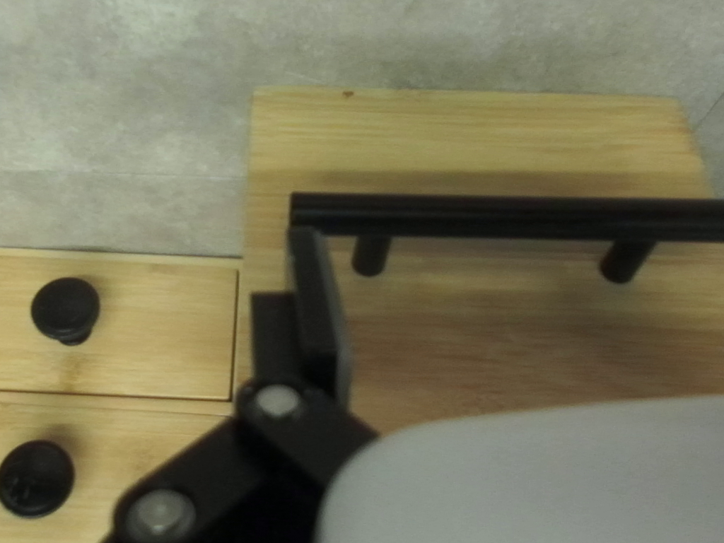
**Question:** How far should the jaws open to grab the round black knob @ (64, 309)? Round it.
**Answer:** Roughly 3 cm

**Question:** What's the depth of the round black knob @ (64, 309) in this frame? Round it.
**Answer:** Roughly 35 cm

